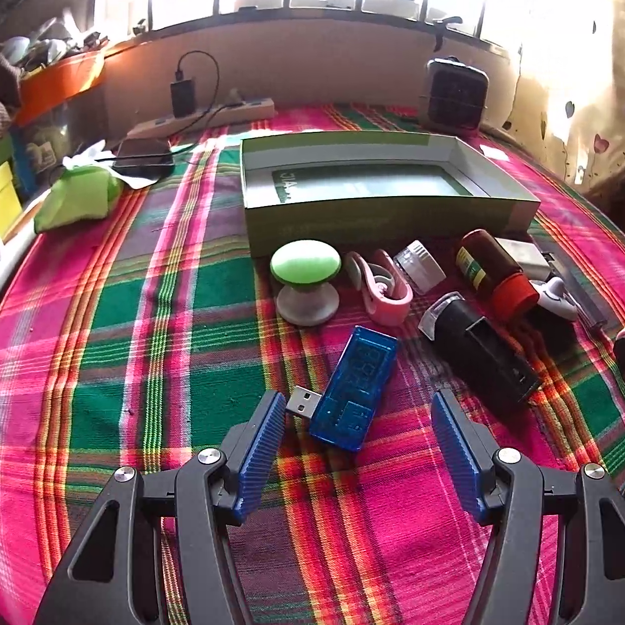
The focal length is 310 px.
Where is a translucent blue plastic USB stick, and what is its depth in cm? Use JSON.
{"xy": [352, 395], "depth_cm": 12.1}
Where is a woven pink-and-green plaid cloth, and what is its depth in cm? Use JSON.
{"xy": [168, 327], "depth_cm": 14.7}
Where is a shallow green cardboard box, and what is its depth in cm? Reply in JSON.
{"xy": [382, 217], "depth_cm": 19.1}
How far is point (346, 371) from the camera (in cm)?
12.5
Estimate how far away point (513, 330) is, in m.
0.170
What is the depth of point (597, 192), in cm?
51.9
